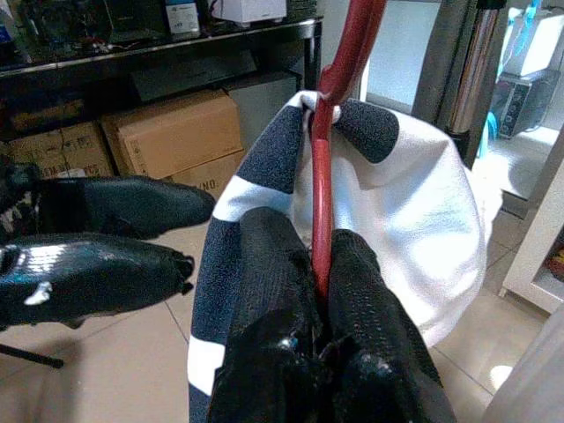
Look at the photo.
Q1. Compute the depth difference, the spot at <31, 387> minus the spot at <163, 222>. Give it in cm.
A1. 73.2 cm behind.

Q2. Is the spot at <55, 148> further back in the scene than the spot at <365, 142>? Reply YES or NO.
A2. YES

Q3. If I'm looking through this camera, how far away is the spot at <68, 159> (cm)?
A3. Somewhere near 128.6 cm.

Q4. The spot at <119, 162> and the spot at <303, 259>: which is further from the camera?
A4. It's the spot at <119, 162>.

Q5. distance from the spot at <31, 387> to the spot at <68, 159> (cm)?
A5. It's about 75.4 cm.

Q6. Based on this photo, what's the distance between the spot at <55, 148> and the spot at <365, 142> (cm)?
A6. 142.3 cm

